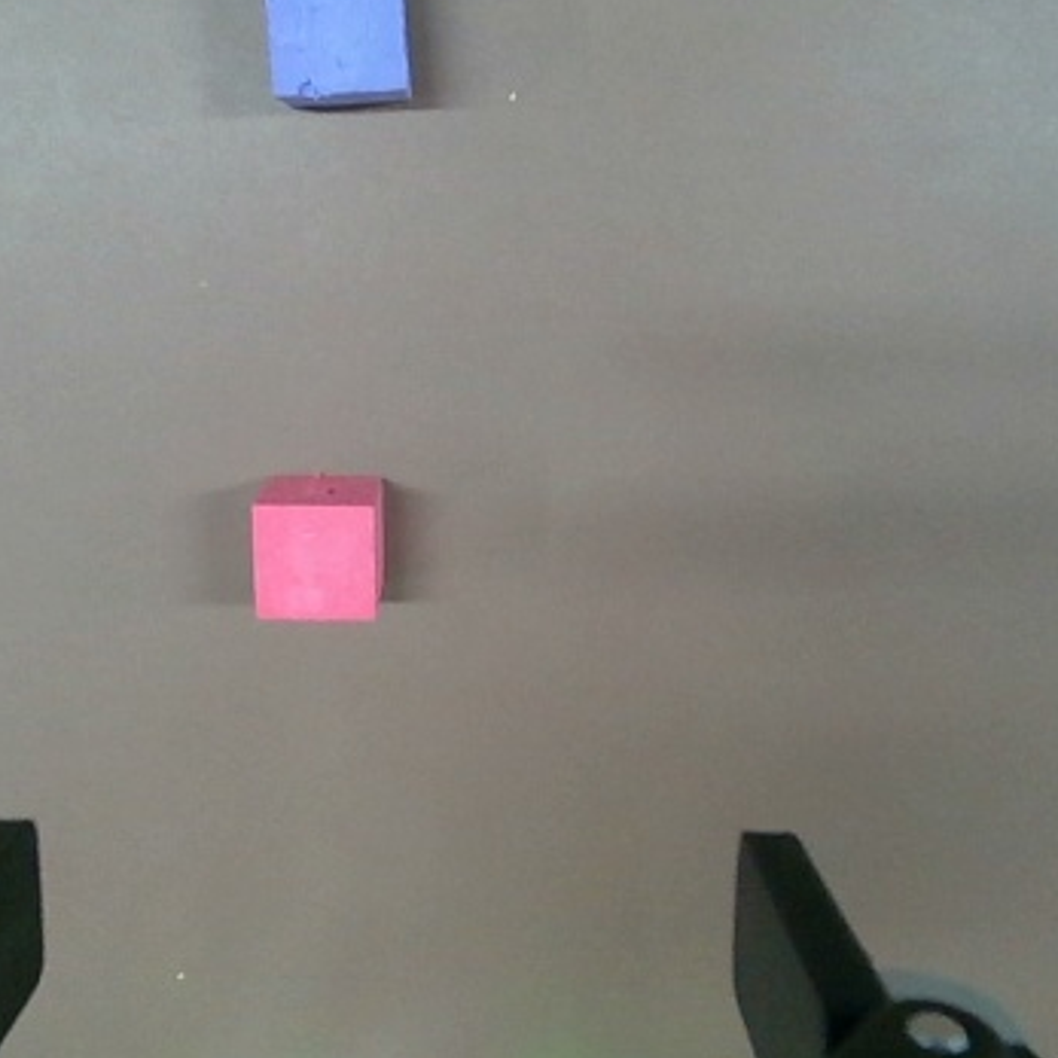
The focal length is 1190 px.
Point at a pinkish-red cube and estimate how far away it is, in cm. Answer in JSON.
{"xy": [315, 522], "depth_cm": 57.4}
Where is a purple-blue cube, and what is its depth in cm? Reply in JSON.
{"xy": [336, 10], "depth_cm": 52.5}
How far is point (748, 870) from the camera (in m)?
0.151
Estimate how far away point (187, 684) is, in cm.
65.4
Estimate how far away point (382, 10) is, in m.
0.526
